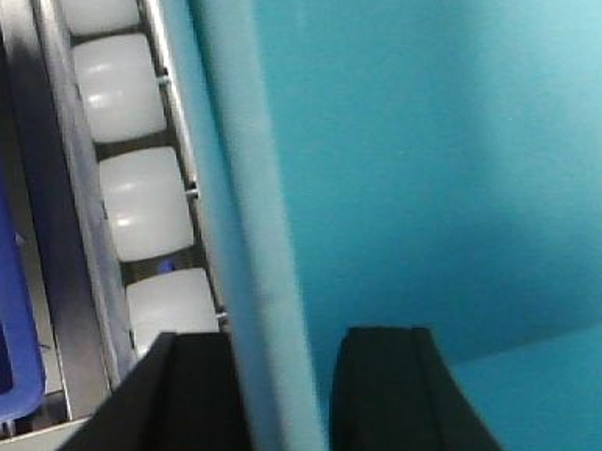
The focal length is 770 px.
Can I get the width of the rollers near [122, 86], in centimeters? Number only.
2.4
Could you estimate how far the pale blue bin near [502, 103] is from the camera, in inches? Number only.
8.2
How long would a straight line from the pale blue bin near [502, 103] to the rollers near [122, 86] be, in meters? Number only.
0.117
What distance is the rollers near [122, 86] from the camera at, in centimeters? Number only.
24.5
